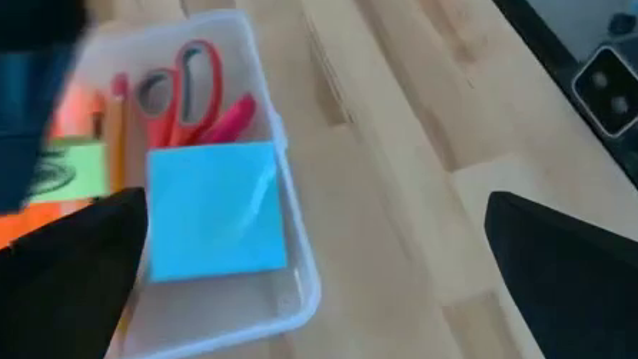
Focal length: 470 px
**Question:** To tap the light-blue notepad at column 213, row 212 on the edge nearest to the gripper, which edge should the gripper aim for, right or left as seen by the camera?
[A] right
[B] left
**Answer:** A

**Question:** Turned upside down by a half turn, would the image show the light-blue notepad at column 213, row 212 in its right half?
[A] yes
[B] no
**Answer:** A

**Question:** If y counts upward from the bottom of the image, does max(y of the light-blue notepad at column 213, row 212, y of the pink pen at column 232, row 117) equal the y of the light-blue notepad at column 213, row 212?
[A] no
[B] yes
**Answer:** A

